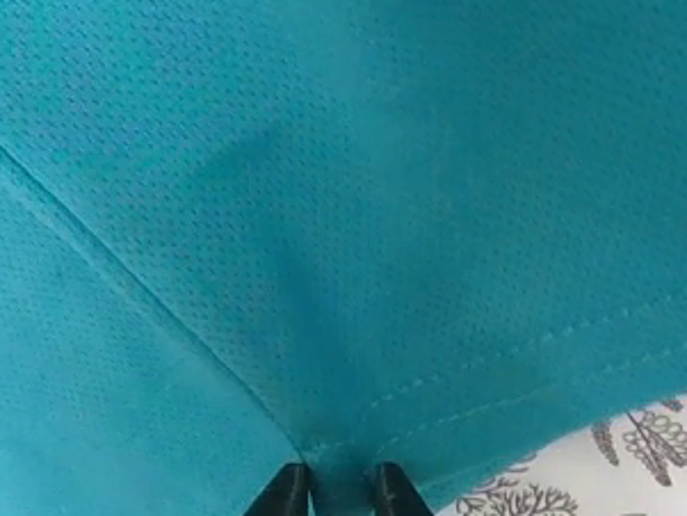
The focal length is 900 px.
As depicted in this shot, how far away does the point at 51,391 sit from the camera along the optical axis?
0.529ft

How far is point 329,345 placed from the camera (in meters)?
0.145

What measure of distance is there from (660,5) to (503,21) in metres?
0.019

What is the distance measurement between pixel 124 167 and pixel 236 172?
1.7 cm

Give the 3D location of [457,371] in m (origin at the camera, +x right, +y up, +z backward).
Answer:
(0.018, -0.018, -0.142)

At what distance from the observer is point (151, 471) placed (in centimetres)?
16.7

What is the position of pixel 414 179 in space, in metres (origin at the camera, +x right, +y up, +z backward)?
(0.010, 0.011, -0.129)

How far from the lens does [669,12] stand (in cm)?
11.0

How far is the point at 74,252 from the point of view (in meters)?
0.145

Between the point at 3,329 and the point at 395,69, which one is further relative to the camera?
the point at 3,329

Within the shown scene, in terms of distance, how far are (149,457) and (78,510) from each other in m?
0.025

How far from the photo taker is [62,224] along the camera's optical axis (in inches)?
5.60

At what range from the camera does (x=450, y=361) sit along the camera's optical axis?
0.465 feet

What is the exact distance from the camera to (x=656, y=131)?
117mm

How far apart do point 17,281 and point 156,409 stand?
0.032 metres

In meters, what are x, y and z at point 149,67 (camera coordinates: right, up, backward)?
(-0.027, 0.026, -0.127)

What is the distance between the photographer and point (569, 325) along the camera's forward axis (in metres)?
0.134

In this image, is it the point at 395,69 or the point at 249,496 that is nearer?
the point at 395,69

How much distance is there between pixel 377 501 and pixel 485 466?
0.030 m

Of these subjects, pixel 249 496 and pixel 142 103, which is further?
pixel 249 496

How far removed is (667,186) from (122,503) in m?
0.117
